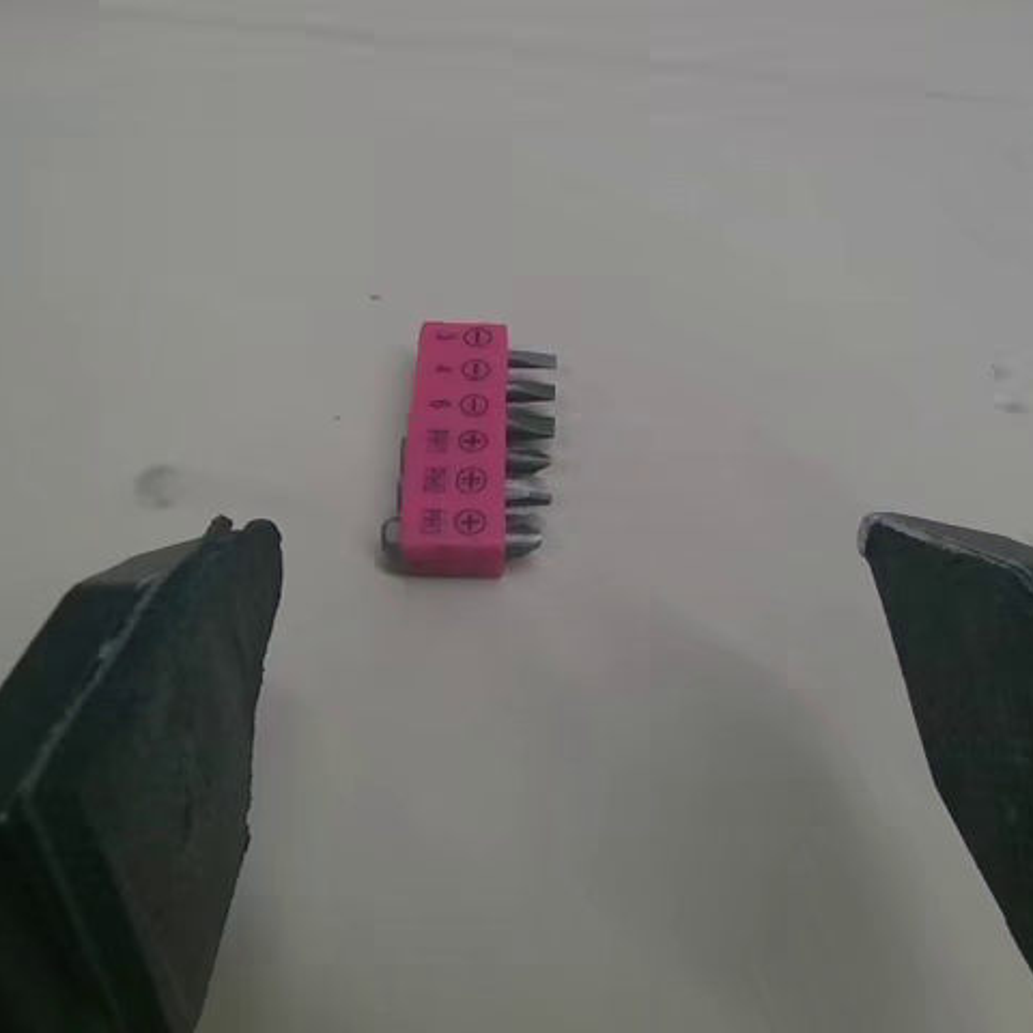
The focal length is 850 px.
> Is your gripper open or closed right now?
It is open.
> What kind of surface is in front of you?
It is a plain, pale whitish-grey surface with a few faint marks on it.
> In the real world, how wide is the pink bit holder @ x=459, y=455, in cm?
2.5 cm
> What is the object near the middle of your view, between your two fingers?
It is a pink holder with a row of metal screwdriver bits in it.
